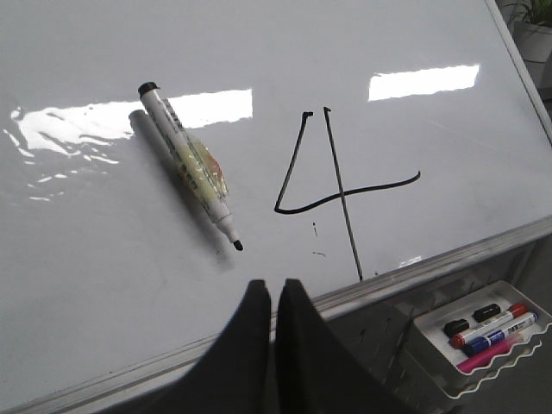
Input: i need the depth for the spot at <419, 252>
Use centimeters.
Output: It's about 38.5 centimeters away.
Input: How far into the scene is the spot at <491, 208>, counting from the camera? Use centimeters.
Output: About 45.0 centimeters from the camera.
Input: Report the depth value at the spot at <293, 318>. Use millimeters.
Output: About 91 millimeters from the camera.
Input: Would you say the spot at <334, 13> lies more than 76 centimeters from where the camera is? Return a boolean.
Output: False
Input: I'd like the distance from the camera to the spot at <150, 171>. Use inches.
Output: Its depth is about 11.6 inches.
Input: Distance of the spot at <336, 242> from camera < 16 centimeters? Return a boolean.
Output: False
